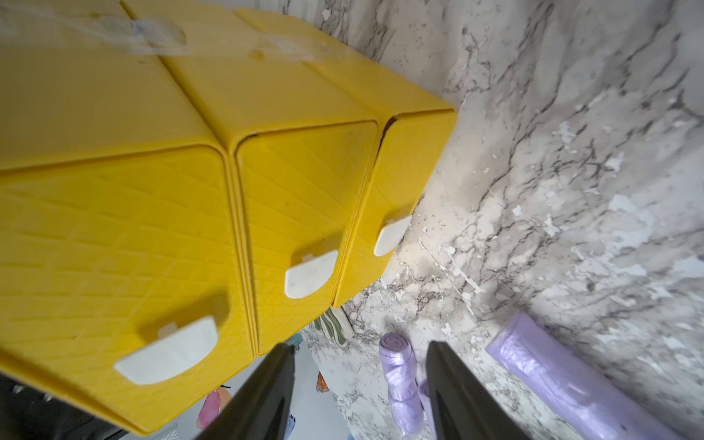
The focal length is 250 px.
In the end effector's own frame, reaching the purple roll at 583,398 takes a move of 0.13 meters right, 0.06 meters down and 0.02 meters forward.
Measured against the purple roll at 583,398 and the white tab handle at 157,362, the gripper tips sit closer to the white tab handle.
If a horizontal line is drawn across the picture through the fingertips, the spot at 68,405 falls below it.
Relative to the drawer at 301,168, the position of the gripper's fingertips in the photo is lower.
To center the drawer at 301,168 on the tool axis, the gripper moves 0.02 meters left and 0.06 meters up.
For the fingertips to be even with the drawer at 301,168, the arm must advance 0.04 meters.
